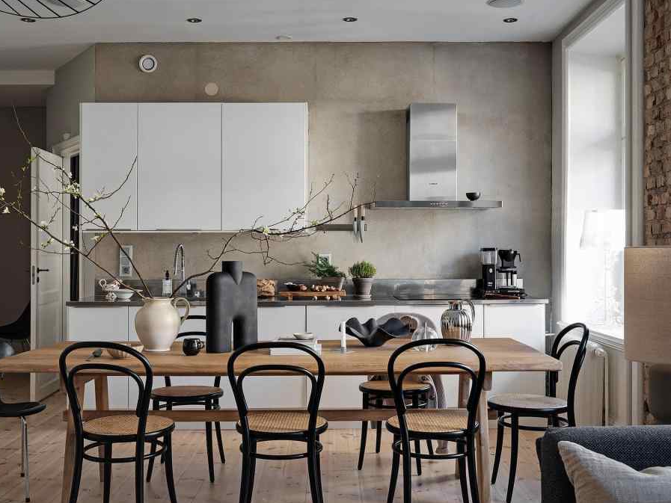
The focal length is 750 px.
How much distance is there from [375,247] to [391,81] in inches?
51.2

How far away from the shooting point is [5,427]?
535 cm

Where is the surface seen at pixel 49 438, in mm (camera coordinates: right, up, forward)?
(-1905, -1247, 5055)

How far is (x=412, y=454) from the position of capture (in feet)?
10.9

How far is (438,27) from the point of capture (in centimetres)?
547

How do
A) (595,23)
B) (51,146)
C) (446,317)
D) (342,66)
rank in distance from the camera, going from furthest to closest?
(51,146), (342,66), (595,23), (446,317)

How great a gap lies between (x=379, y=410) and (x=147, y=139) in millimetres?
2923

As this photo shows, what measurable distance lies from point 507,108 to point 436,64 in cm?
65

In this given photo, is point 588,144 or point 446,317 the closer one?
point 446,317

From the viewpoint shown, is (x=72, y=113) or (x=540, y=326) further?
(x=72, y=113)

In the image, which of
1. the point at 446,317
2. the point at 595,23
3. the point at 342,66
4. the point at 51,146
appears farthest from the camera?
the point at 51,146

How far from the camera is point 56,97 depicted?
679cm

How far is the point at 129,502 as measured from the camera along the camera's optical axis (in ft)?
12.3

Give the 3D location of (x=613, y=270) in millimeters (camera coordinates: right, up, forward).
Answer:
(1927, -135, 5161)

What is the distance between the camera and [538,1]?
4.89 m

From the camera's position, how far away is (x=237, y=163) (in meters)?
5.53

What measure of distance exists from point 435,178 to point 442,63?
95 centimetres

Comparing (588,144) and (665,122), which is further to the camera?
(588,144)

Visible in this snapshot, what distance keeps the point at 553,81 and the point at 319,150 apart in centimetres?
190

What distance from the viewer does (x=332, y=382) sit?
5.21 metres

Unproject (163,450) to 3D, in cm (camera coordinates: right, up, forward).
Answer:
(-77, -89, 337)

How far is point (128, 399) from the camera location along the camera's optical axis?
5.29 meters

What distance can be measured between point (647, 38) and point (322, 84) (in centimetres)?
251
